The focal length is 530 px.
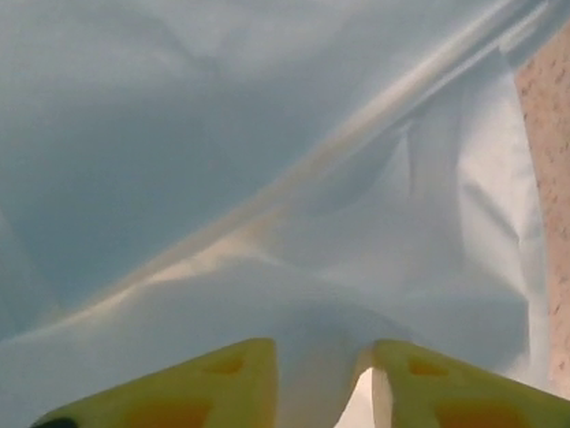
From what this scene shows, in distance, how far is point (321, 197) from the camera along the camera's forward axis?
0.621 feet

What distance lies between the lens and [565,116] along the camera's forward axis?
0.229 meters

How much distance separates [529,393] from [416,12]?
0.460ft

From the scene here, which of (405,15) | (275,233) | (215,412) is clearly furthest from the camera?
(275,233)

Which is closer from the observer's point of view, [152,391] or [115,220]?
[152,391]

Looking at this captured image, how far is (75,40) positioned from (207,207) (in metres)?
0.075

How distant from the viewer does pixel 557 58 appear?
0.737 feet

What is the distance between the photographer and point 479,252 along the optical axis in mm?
189

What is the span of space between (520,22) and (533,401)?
13.7 cm

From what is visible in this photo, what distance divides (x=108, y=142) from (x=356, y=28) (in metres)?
0.093

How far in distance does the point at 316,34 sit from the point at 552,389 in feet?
0.645

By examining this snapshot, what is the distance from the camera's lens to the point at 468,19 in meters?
0.169

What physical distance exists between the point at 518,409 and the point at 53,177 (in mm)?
157

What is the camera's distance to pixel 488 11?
0.551 feet

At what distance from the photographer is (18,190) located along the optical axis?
17.9cm

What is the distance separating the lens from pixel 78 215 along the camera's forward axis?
0.580 feet

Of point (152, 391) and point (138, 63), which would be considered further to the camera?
point (138, 63)

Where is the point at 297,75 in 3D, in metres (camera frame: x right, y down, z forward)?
(0.004, -0.048, 0.181)

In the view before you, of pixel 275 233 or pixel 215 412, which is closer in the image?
pixel 215 412

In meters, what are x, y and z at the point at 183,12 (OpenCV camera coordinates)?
(-0.035, -0.071, 0.184)

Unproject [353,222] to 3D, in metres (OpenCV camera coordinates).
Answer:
(0.025, 0.003, 0.192)

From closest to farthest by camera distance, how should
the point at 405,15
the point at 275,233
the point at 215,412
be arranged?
the point at 215,412 < the point at 405,15 < the point at 275,233

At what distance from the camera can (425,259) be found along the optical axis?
192 millimetres
